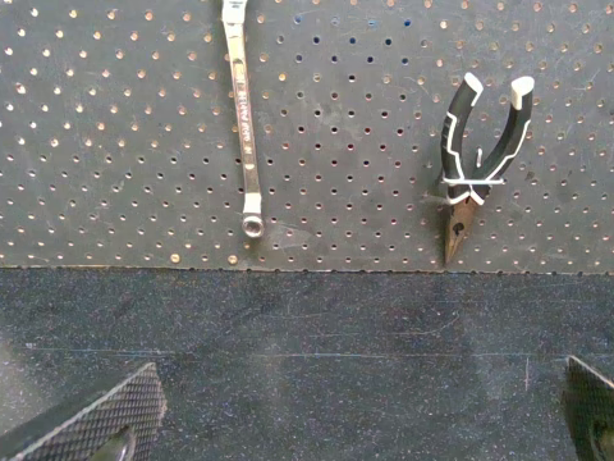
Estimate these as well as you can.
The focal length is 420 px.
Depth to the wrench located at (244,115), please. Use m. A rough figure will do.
0.31 m
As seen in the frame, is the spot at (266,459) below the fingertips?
yes
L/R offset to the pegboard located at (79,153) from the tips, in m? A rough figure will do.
0.23 m to the left
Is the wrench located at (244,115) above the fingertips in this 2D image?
yes
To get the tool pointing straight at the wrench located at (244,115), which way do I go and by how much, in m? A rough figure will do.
0.09 m to the left; 0.01 m up
